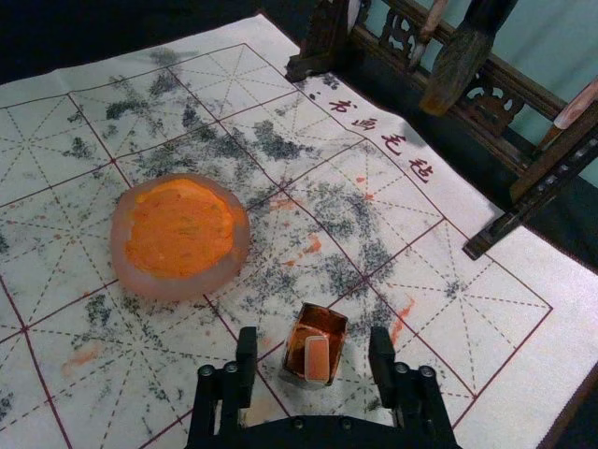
<question>How far are point 131,373 and the block at 318,361 from each other? Tell me briefly.</question>
<answer>From point 131,373 to the block at 318,361 it is 11.0 centimeters.</answer>
<question>Which is farther from the spot the photo was taken from, the block at 318,361 or point 150,148? Answer in a sentence.</question>
<answer>As for the block at 318,361 and point 150,148, the farther away is point 150,148.</answer>
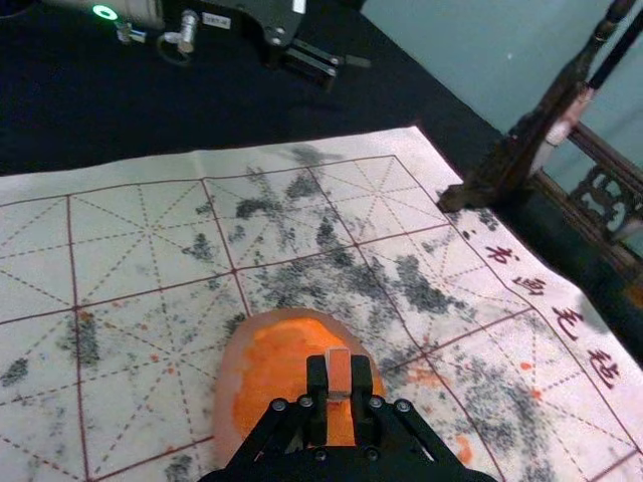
<question>How far are the dish at 229,397 and the block at 338,372 from each other? Answer in a sentence.</question>
<answer>From the dish at 229,397 to the block at 338,372 it is 8.3 centimeters.</answer>
<question>Which is farther from the spot the photo was taken from, the dish at 229,397 or the block at 338,372? Answer in a sentence.</question>
<answer>As for the dish at 229,397 and the block at 338,372, the farther away is the dish.</answer>
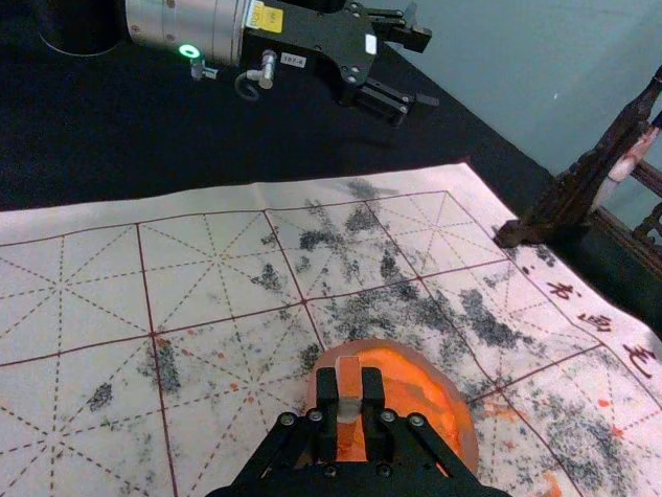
<question>How far are the small block at 349,379 and point 180,355 from each other? Answer in a sentence.</question>
<answer>From the small block at 349,379 to point 180,355 it is 13.5 centimeters.</answer>
<question>Which is farther from the spot the photo was taken from, the dish at 466,421 or the small block at 349,379? Answer in a sentence.</question>
<answer>As for the dish at 466,421 and the small block at 349,379, the farther away is the dish.</answer>
